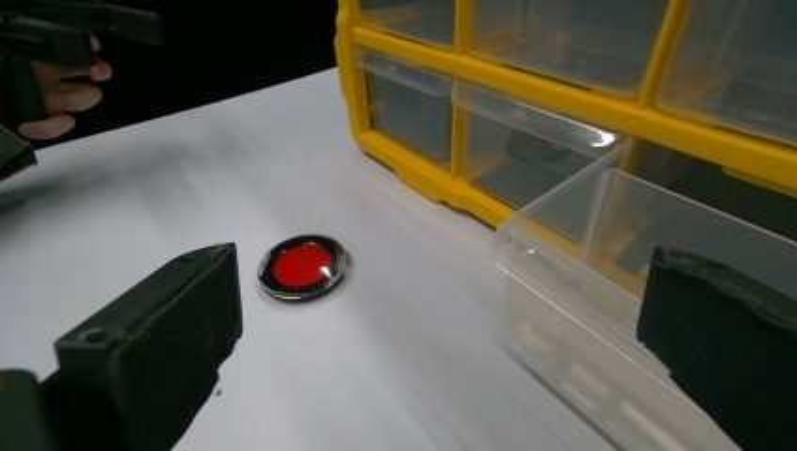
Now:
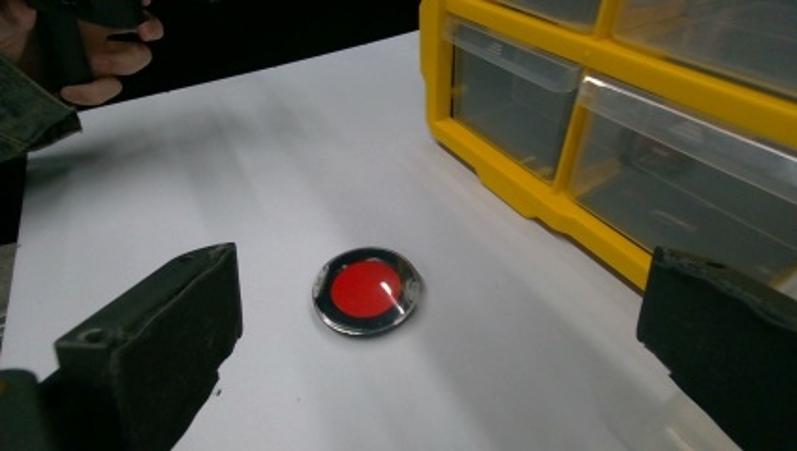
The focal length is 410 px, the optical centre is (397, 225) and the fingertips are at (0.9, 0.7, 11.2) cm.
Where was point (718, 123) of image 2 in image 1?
[538, 105]
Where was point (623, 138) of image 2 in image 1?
[505, 133]
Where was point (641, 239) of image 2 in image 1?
[519, 205]
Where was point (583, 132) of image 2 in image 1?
[464, 126]
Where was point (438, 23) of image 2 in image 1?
[350, 53]
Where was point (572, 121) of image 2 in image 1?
[454, 118]
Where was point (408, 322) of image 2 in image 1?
[338, 286]
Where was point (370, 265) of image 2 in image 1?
[306, 248]
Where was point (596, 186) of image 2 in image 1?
[486, 171]
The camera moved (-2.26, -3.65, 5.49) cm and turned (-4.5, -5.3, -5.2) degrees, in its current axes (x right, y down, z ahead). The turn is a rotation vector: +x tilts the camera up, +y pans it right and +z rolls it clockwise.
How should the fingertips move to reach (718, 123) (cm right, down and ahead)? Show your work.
Same point in image 1: (538, 105)
Lens distortion: small
Without the rotation = (538, 105) rotated by (4.5, 5.3, 5.2) degrees = (599, 80)
Shift in x = 599 − 718 = -119 px
Pixels from centre = 599 − 397 = 202 px
Depth = (focal length × move right − pixels from centre × move ahead) / shift = (410 × (-2.26) − 202 × 5.49) / (-119) = (-926.6 − 1108.98) / (-119) = -2035.58 / (-119) = 17.1 cm
Right of the camera ≈ 13.6 cm
Down from the camera ≈ -4.3 cm
From the fingertips = (right, down, depth) − fingertips = (13.6, -4.3, 17.1) − (0.9, 0.7, 11.2) = (12.7, -5.0, 5.9) cm
Is that point where the fingertips would close? no
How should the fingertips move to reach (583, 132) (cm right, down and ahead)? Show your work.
Same point in image 1: (464, 126)
Lens distortion: small
Without the rotation = (464, 126) rotated by (4.5, 5.3, 5.2) degrees = (516, 97)
Shift in x = 516 − 583 = -67 px
Pixels from centre = 516 − 397 = 119 px
Depth = (focal length × move right − pixels from centre × move ahead) / shift = (410 × (-2.26) − 119 × 5.49) / (-67) = (-926.6 − 653.31) / (-67) = -1579.91 / (-67) = 23.6 cm
Right of the camera = (x − centre x) × depth / focal length = (583 − 397) × 23.6 / 410 = 10.7 cm
Down from the camera = (y − centre y) × depth / focal length = (132 − 225) × 23.6 / 410 = -5.4 cm
From the fingertips = (right, down, depth) − fingertips = (10.7, -5.4, 23.6) − (0.9, 0.7, 11.2) = (9.8, -6.1, 12.4) cm
Is that point where the fingertips would close? no
